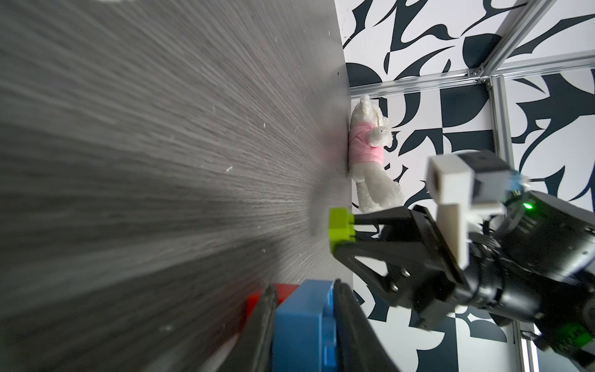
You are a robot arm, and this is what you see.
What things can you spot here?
I can see a grey wood-grain table, blue, red and green blocks, a white plush toy in pink, a black robot arm and patterned panels.
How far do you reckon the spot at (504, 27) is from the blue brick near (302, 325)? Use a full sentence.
The distance from the spot at (504, 27) to the blue brick near (302, 325) is 75.4 cm.
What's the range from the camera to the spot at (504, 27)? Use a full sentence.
The range from the camera to the spot at (504, 27) is 49.8 cm.
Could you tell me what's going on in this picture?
A tilted close-up view over a grey table shows a gripper at a blue block while another robot arm holds a green one, with a plush toy in the background.
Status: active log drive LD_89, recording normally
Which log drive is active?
LD_89
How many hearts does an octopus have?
Three
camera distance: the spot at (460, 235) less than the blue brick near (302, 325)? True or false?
false
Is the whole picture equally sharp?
No, the nearest parts look soft and blurry while some areas further away are clearer.
